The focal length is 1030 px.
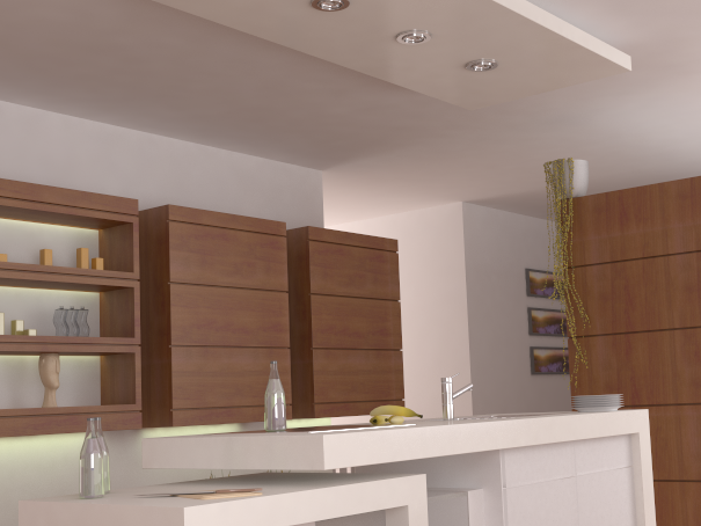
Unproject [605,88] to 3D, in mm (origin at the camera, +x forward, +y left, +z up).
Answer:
(5462, -1366, 935)

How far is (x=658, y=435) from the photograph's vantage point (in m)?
5.39

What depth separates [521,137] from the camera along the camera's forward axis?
6.44m

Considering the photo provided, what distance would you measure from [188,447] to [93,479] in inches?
15.6

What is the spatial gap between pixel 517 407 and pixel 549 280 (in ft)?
4.35

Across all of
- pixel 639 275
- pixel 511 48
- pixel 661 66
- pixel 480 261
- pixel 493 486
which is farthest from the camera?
pixel 480 261

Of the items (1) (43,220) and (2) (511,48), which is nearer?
(2) (511,48)

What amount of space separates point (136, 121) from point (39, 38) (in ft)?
4.33

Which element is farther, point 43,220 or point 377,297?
point 377,297

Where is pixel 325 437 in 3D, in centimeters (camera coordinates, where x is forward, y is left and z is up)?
(293, 7, -50)

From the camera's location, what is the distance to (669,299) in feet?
17.8

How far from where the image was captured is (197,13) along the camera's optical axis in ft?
12.8

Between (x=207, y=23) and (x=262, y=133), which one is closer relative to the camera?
(x=207, y=23)

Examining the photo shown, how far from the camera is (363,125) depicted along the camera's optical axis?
6.06 m

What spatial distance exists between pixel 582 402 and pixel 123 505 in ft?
7.74

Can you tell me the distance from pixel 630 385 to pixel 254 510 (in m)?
3.30

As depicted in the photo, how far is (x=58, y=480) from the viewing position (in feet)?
17.6

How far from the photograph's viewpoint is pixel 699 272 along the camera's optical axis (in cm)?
532

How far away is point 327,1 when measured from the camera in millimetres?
3854

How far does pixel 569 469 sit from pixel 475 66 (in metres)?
1.83

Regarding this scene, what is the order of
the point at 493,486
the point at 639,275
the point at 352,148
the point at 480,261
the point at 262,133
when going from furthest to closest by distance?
the point at 480,261 → the point at 352,148 → the point at 262,133 → the point at 639,275 → the point at 493,486

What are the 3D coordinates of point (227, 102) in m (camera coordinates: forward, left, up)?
(5.53, 0.65, 0.85)

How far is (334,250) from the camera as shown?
6.63m
